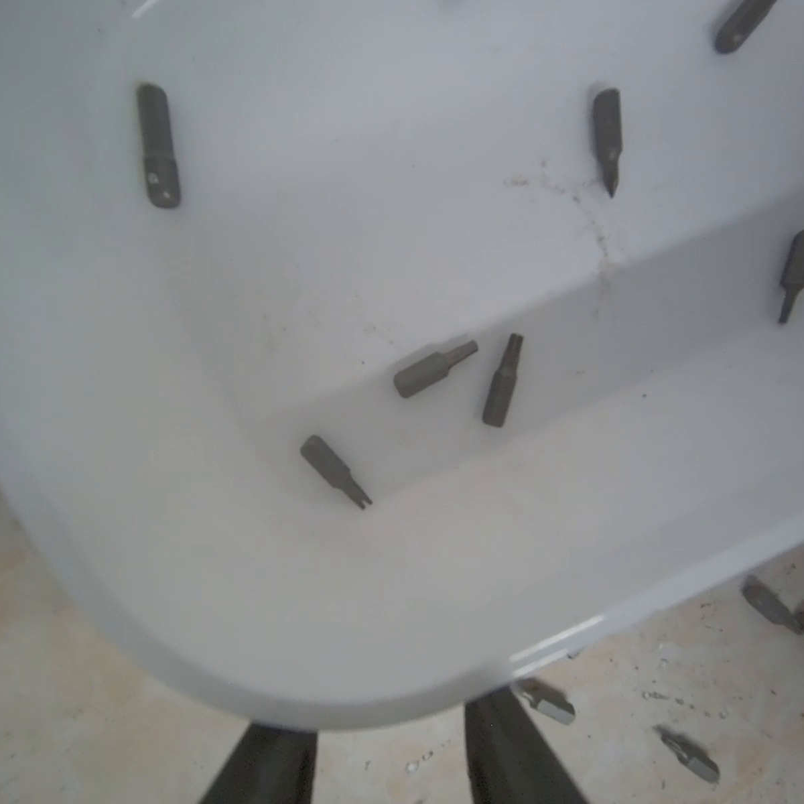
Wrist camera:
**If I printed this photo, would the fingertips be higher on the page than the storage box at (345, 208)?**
No.

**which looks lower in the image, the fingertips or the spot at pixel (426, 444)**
The fingertips are lower in the image.

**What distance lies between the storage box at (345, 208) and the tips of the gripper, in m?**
Close to 0.104 m.

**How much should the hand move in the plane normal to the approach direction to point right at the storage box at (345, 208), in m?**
Move the gripper 0.007 m to the left and 0.080 m up.

